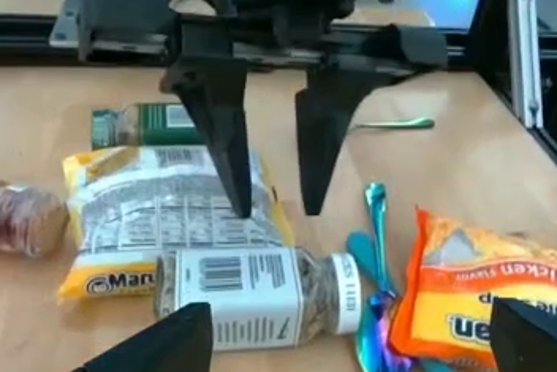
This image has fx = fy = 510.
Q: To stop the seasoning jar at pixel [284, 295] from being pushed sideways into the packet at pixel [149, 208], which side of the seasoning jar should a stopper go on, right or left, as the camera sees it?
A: left
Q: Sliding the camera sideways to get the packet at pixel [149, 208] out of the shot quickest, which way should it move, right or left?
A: right
